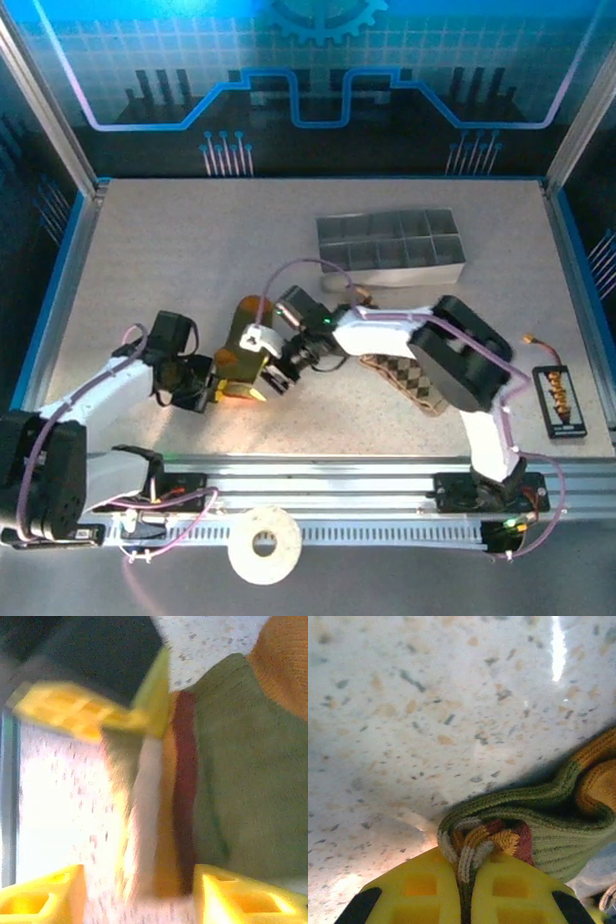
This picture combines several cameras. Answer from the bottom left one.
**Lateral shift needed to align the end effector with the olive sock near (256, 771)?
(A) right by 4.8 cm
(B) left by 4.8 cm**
A

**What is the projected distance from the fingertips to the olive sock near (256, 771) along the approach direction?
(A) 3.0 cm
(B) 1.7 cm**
A

